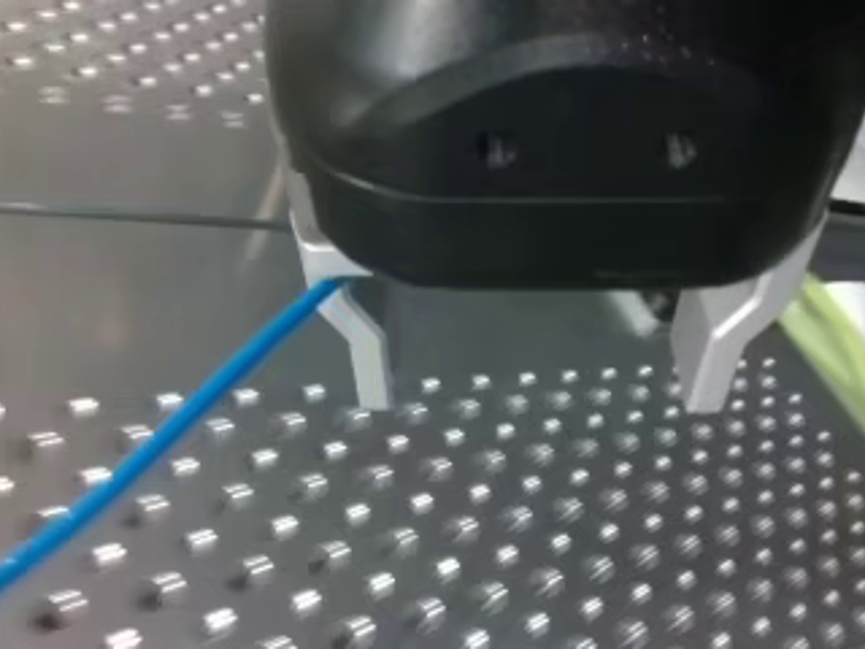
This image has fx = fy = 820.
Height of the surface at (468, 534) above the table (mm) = 0
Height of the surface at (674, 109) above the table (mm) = 150
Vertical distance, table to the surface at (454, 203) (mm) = 130
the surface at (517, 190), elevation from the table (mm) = 135
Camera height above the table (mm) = 177
